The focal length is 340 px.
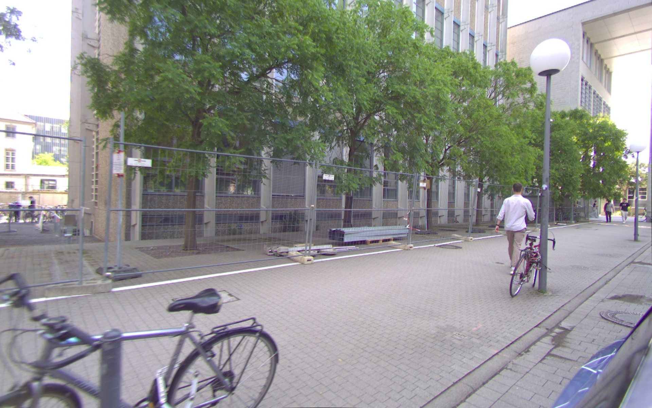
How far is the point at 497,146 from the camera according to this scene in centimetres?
1203

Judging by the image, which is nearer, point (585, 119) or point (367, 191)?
point (367, 191)

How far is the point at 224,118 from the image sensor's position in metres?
6.23

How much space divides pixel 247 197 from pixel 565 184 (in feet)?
62.1

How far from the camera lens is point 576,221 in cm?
2331

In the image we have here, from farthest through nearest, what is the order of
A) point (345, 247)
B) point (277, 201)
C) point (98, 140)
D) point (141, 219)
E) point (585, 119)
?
point (585, 119)
point (277, 201)
point (141, 219)
point (345, 247)
point (98, 140)

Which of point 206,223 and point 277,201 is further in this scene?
point 277,201

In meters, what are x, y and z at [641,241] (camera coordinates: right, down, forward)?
(12.04, 1.49, 12.69)

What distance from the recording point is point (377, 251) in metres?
8.43

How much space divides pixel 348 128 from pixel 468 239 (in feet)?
17.7

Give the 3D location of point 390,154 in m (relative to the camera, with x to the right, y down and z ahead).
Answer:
(1.93, -1.21, 9.42)

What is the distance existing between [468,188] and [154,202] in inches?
1025

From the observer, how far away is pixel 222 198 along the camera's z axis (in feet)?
47.5

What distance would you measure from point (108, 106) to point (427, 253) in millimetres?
7551

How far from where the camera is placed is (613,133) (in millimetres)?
21978

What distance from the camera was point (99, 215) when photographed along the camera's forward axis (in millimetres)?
16157

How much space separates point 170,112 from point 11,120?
62.5 m

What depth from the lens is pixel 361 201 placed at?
66.9ft

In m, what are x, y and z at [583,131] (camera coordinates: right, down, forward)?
(18.33, -4.65, 23.62)

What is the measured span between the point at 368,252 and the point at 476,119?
27.3ft

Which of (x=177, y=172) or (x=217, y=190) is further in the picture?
(x=177, y=172)

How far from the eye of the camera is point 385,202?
21927 millimetres

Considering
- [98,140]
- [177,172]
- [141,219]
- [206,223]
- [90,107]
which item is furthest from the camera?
[177,172]
